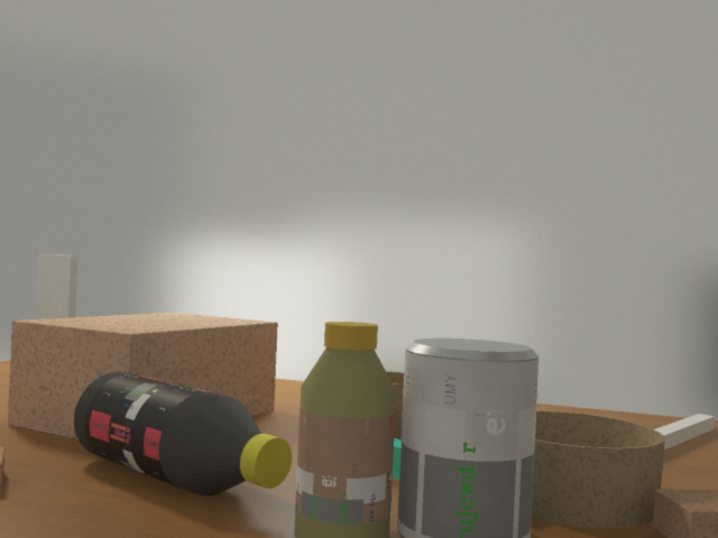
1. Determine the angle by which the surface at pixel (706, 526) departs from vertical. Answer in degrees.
0 degrees
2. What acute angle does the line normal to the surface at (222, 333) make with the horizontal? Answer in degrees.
1 degree
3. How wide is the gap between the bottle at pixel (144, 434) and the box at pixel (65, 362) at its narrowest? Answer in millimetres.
9 mm
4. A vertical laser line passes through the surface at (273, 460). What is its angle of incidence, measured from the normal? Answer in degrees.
90 degrees
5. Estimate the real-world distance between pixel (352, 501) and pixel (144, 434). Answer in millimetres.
159 mm
